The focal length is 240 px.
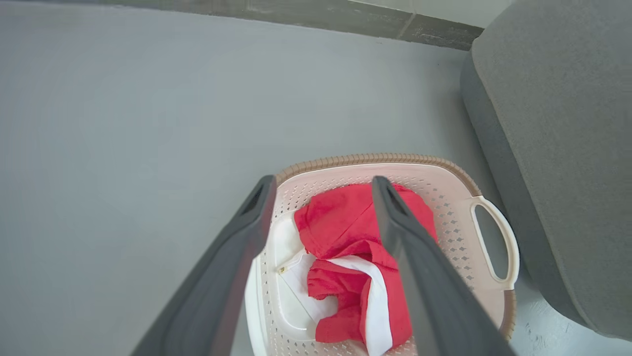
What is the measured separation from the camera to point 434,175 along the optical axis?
0.307 metres

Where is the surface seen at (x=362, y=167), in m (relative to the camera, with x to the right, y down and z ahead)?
(0.054, -0.003, 0.276)

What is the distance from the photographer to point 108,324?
26.1cm

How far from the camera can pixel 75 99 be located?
0.326m

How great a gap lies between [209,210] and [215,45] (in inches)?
11.41

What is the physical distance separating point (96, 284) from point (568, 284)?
2.007 feet

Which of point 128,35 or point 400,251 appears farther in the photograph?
point 128,35

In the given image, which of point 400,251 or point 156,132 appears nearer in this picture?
point 400,251

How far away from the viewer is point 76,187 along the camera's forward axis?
295 mm

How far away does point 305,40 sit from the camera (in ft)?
1.591

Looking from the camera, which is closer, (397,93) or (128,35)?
(128,35)

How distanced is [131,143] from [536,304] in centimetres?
72.1

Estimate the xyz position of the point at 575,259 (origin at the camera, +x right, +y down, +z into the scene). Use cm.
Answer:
(35.6, 12.2, 31.0)

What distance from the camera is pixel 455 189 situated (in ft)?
0.997

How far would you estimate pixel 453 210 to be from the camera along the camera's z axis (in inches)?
12.35

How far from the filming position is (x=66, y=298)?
257mm

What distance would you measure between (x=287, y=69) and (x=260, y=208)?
412mm

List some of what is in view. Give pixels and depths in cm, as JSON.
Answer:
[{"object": "basket", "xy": [454, 217], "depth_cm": 31.4}]
